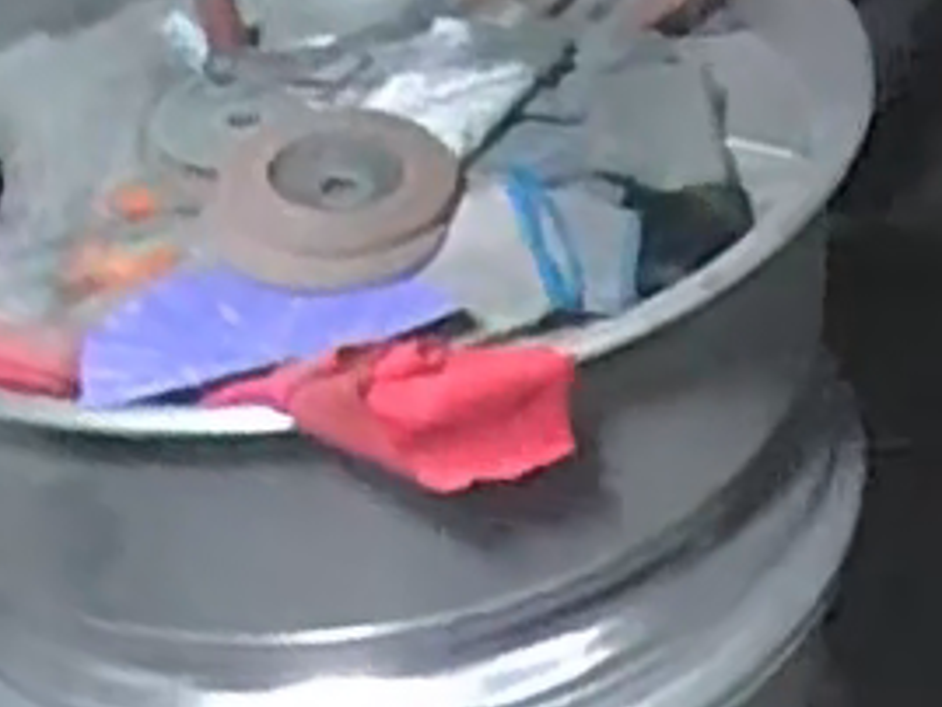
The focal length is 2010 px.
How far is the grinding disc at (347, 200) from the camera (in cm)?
82.7
